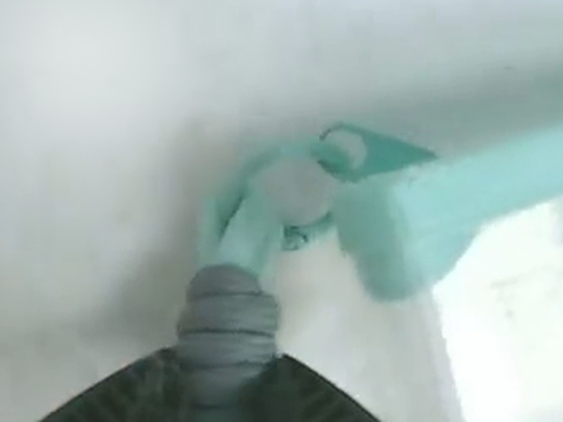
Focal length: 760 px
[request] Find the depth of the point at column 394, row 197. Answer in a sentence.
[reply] It's 14.3 centimeters away.
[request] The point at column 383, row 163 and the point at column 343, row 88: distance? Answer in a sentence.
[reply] That's roughly 1.9 centimeters.
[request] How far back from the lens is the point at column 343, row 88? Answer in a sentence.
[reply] It's 16.3 centimeters away.
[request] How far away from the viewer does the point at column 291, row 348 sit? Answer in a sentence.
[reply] That's 16.0 centimeters.
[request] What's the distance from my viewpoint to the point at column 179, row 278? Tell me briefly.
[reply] Around 15.3 centimeters.
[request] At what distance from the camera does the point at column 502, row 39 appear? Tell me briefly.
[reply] Roughly 17.3 centimeters.
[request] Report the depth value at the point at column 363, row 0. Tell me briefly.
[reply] Around 16.4 centimeters.
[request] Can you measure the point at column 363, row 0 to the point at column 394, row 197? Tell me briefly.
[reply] Best guess: 4.7 centimeters.
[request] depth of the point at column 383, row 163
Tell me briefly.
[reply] Looks like 15.6 centimeters.
